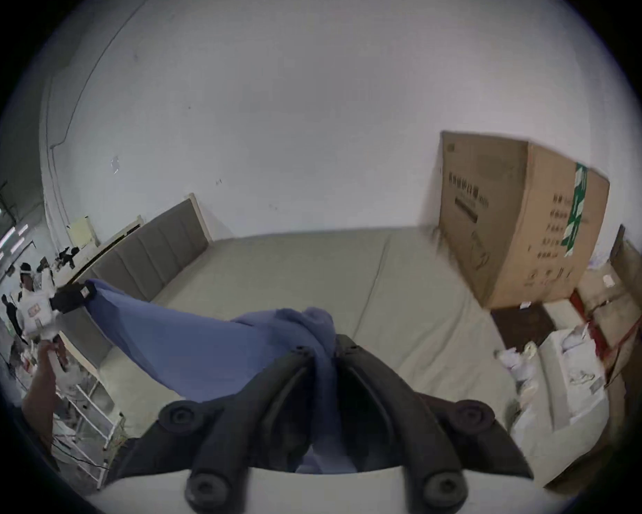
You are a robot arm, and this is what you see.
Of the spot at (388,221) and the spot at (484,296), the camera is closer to the spot at (484,296).
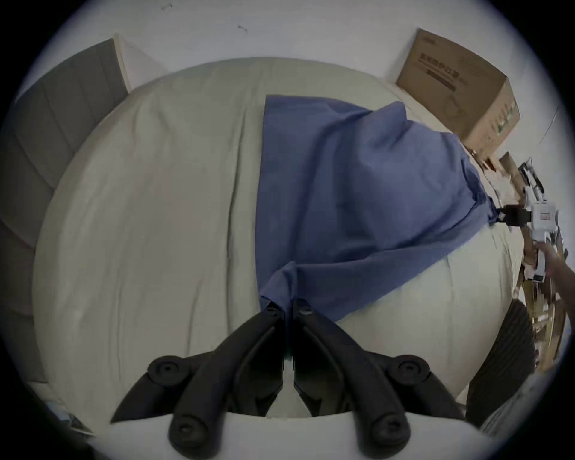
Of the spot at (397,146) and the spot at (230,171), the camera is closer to the spot at (230,171).
